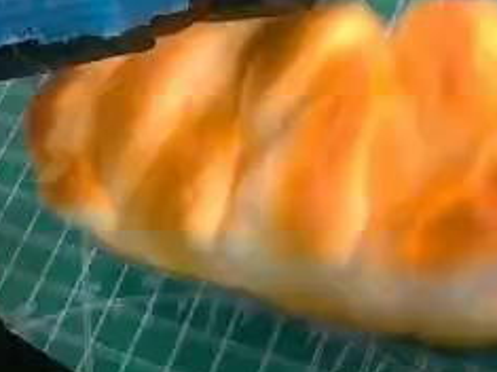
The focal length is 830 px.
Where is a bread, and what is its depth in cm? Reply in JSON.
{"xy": [330, 163], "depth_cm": 12.5}
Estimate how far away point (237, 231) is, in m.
0.13
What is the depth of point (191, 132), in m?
0.14
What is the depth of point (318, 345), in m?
0.16
